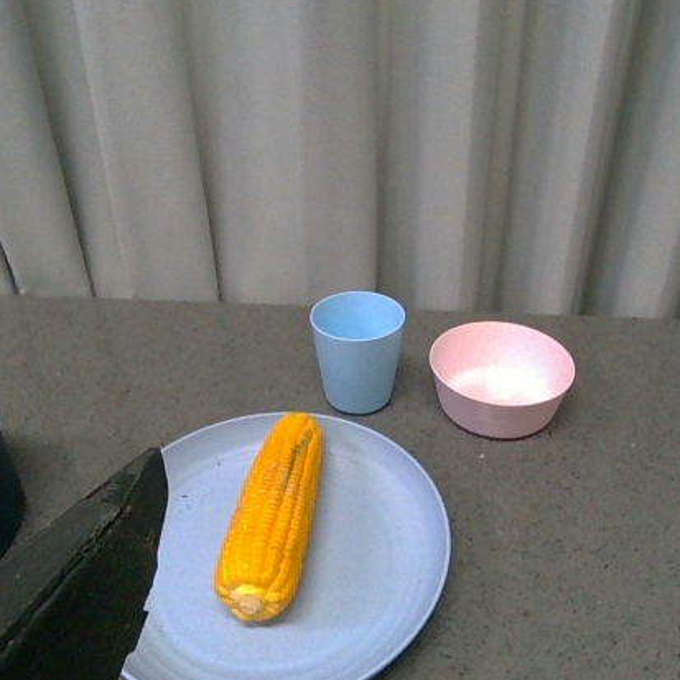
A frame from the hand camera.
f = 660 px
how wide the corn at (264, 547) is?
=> 4.6 cm
